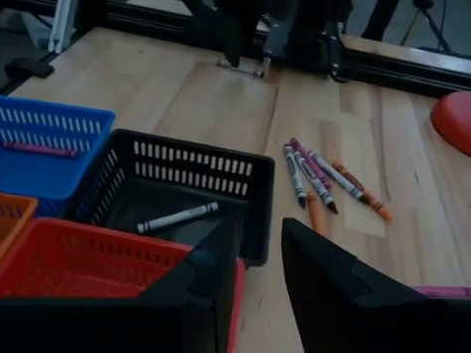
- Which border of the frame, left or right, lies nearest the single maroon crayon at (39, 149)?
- left
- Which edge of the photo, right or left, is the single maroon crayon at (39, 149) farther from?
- right
